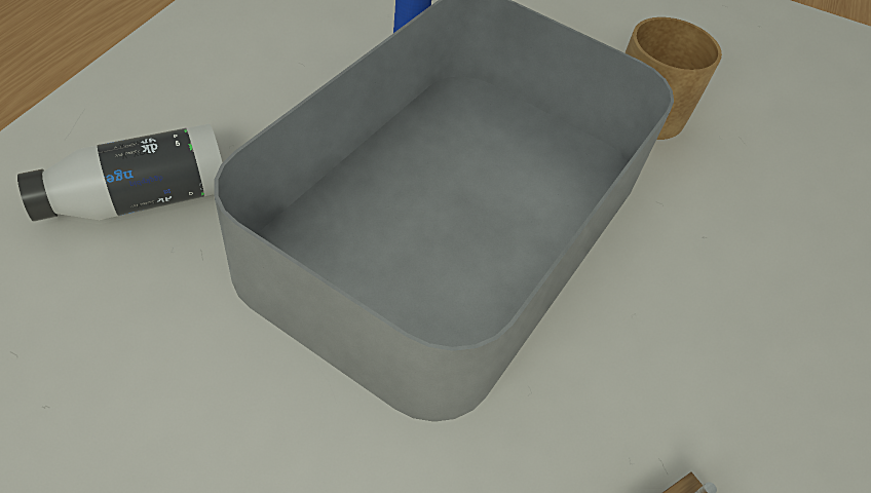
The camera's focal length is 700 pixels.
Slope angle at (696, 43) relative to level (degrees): 90
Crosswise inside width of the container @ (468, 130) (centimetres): 17.9
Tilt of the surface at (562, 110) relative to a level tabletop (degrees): 90
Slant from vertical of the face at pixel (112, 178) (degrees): 47
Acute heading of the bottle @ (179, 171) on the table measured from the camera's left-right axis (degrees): 24
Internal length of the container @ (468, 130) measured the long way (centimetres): 27.7
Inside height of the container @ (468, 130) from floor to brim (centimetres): 7.7
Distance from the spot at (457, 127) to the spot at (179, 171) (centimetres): 20.9
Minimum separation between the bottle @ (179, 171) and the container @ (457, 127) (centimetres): 2.9
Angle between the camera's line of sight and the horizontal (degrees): 51
